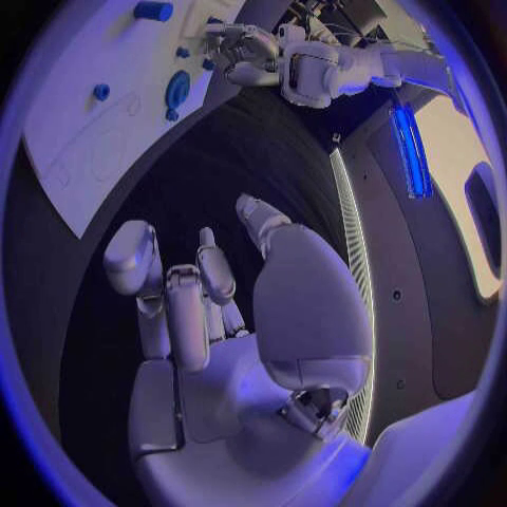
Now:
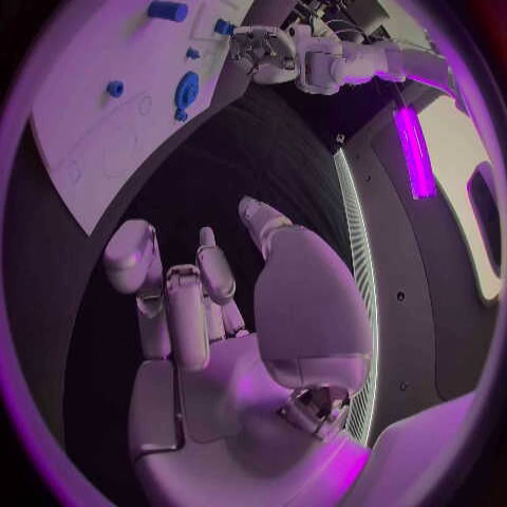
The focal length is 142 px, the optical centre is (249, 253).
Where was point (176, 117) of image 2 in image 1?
[167, 117]
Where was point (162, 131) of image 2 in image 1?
[153, 131]
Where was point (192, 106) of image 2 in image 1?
[184, 105]
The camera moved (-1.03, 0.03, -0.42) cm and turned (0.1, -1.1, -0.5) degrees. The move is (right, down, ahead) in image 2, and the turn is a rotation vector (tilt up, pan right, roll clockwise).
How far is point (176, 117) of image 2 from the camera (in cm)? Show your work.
Same point in image 1: (167, 117)
Lens distortion: too large to triangulate
Depth ~ 20.4 cm
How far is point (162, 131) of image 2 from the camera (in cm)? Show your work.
Same point in image 1: (153, 131)
Lens distortion: too large to triangulate
Depth ~ 19.6 cm
